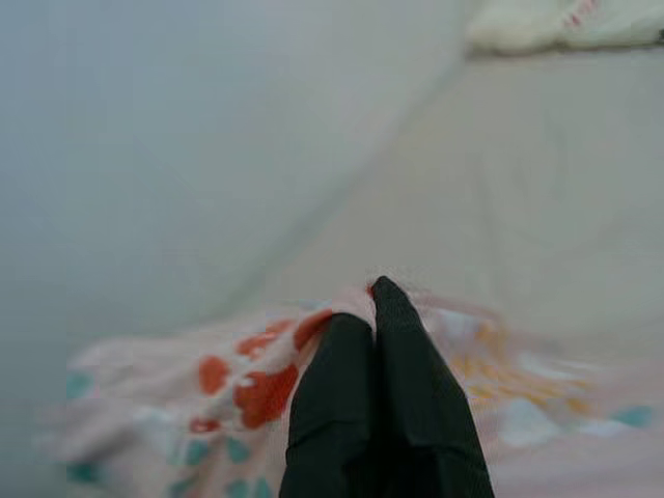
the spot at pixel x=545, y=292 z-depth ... 0.540 m
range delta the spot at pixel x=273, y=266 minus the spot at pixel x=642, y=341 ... 0.423 m
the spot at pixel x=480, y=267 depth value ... 0.620 m
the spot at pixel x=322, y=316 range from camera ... 0.099 m
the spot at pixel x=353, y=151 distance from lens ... 0.882 m
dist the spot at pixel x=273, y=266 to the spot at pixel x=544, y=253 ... 0.506 m
